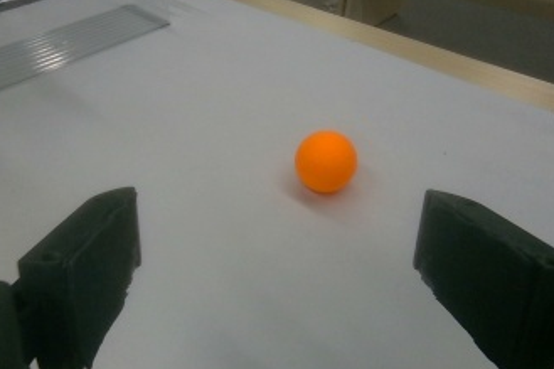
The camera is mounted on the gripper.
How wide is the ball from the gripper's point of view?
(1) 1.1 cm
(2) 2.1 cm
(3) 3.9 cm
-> 3
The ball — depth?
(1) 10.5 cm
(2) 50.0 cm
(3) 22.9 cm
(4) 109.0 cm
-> 3
